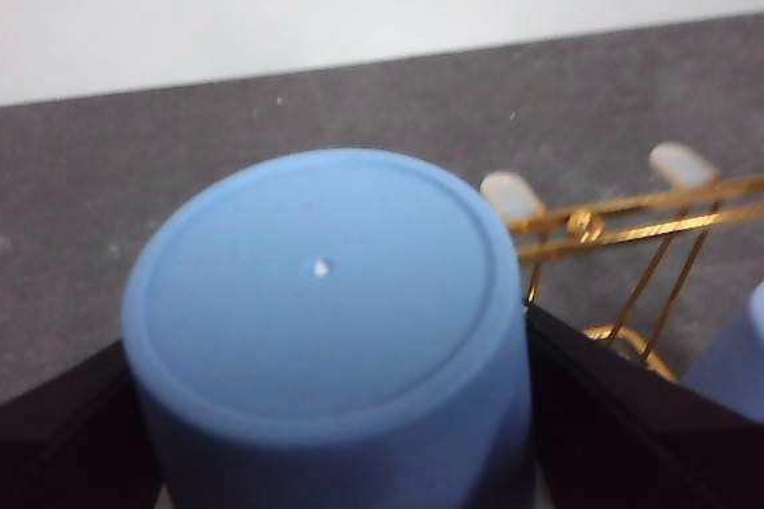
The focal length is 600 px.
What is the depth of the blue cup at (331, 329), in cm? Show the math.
Actual size ≈ 5.5 cm
Edge pixels: (123, 334), (522, 326)
Size in pixels = √((522 - 123)² + (334 - 326)²) = 399 px
Depth = focal length · actual size / size in pixels = 600 · 5.5 / 399 = 8.3 cm
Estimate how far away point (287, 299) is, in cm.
8.4
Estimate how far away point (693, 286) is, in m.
0.41
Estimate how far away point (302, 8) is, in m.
0.59
